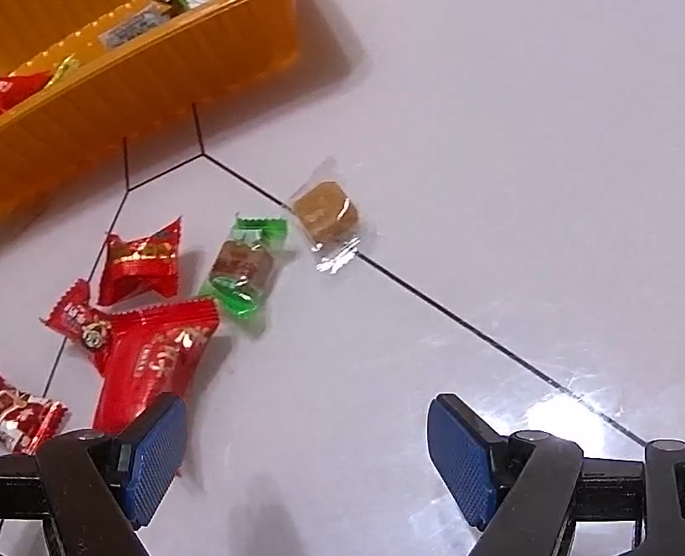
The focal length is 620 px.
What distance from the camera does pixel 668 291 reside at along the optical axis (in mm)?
203

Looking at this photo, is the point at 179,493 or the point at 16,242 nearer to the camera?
the point at 179,493

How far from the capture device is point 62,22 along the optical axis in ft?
1.35

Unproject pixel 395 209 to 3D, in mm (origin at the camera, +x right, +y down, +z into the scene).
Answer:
(22, -28, 256)

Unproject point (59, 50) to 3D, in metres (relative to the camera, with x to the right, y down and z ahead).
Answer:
(-0.216, -0.173, 0.421)

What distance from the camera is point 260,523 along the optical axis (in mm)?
208

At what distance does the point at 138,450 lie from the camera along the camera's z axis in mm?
97

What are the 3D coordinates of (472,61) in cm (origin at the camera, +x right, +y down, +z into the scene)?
(6.4, -10.4, 28.5)

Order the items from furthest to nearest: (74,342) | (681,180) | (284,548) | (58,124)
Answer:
(58,124) > (74,342) > (681,180) > (284,548)

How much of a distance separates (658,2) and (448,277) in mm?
190

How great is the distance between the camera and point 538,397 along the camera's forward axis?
20.1 centimetres

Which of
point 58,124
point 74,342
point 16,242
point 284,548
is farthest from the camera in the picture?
point 16,242

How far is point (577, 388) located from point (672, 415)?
3.5cm

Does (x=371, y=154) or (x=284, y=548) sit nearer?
(x=284, y=548)

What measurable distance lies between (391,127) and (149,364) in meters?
0.15

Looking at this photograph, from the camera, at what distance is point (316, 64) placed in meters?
0.32

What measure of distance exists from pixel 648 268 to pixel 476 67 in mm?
130

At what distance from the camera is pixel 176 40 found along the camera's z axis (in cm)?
27.4

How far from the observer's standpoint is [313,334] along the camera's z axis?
23.9cm

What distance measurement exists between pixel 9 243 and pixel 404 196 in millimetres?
229

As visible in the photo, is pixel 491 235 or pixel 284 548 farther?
pixel 491 235

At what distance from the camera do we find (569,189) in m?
0.24
